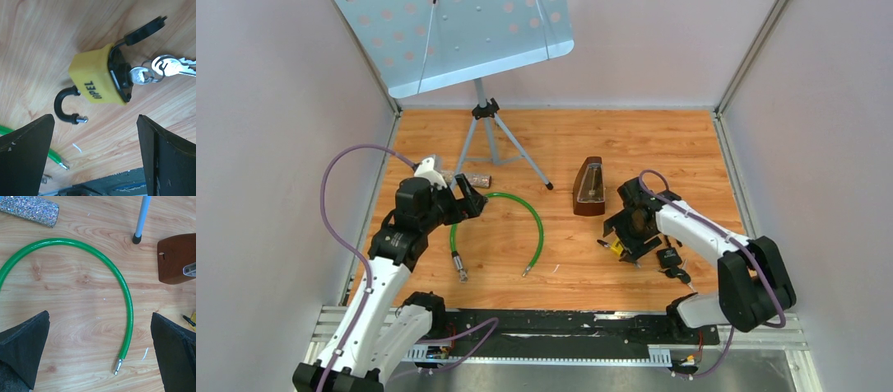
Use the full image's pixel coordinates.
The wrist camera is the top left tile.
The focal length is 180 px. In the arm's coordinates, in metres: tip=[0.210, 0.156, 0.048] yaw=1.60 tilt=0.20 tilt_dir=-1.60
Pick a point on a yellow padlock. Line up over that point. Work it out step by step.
Yellow padlock: at (98, 79)
Where the gripper would land: (101, 88)
Gap right in the image ≈ 0.004 m
Gap up in the image ≈ 0.039 m
Image right, in the arm's axes = (cos(yaw), sin(yaw)) = (cos(1.60), sin(1.60)) = (-0.029, 1.000)
Image up, in the arm's axes = (-sin(yaw), cos(yaw)) = (-1.000, -0.029)
Move = gap right * image right + gap up * image up = 0.004 * (-0.029, 1.000) + 0.039 * (-1.000, -0.029) = (-0.039, 0.003) m
New position = tip + move = (0.210, 0.156) + (-0.039, 0.003) = (0.171, 0.159) m
Distance to move = sqrt((-0.039)^2 + 0.003^2) = 0.039 m
Already lined up (within 0.02 m)? 0.039 >= 0.02, so no
